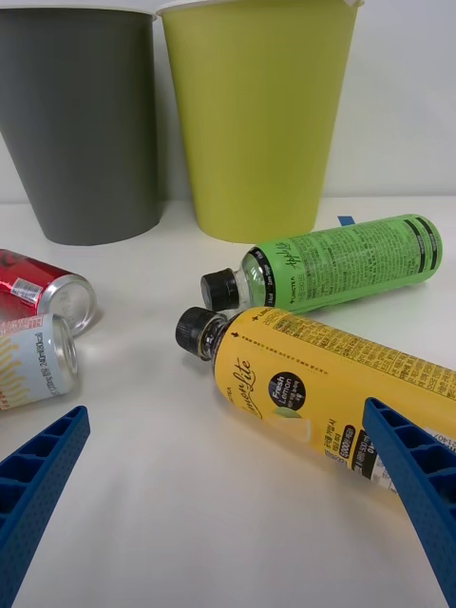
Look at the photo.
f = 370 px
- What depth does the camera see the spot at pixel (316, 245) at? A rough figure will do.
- roughly 287 mm
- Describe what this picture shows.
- Two drink bottles and two cans lie on their sides on a white surface in front of two bins, with blue gripper fingers at the edges of the view.
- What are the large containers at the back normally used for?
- They are normally used for holding trash or recycling.
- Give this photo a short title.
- Bottles, cans and two bins
